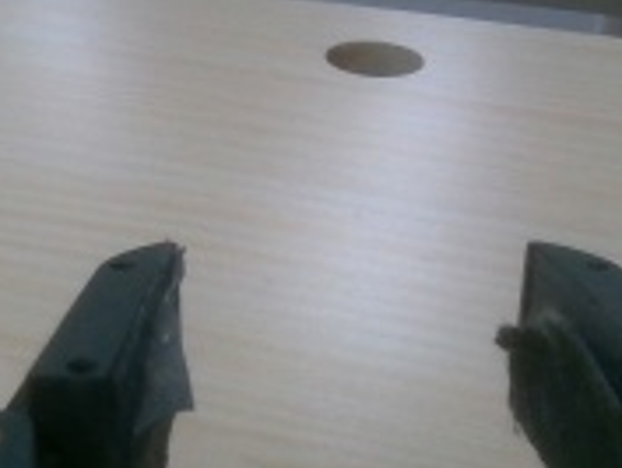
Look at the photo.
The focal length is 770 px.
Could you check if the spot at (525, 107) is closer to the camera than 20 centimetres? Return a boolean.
False

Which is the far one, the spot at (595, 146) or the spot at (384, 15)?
The spot at (384, 15).

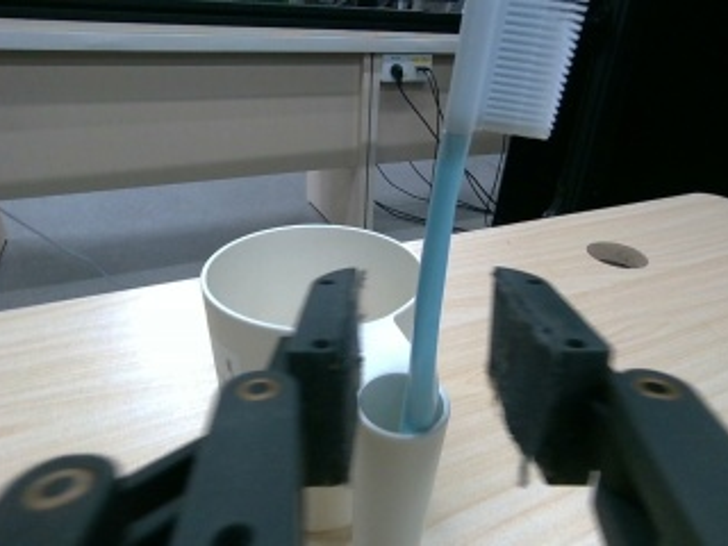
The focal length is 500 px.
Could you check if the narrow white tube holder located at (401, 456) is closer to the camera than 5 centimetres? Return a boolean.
False

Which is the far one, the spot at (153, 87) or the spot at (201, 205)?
The spot at (201, 205).

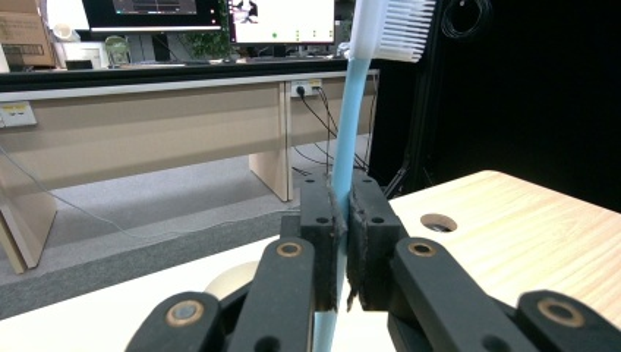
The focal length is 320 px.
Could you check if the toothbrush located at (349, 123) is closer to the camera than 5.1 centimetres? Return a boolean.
False

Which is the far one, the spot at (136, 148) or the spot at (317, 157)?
The spot at (317, 157).

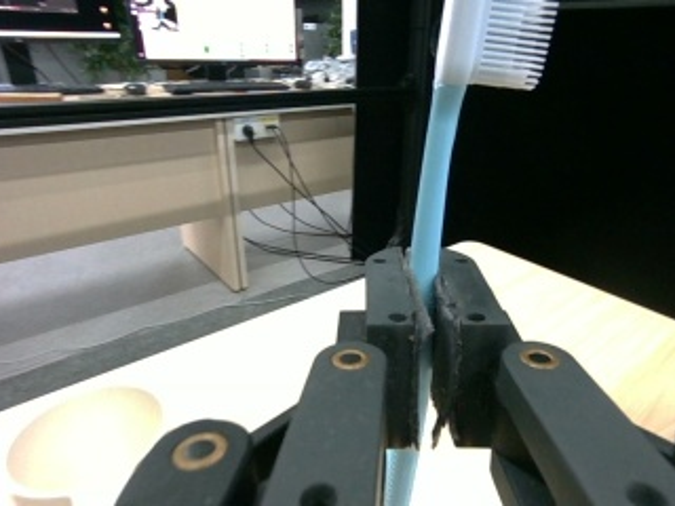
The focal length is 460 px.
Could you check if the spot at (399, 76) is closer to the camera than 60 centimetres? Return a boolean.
False

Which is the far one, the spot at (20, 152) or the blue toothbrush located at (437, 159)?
The spot at (20, 152).

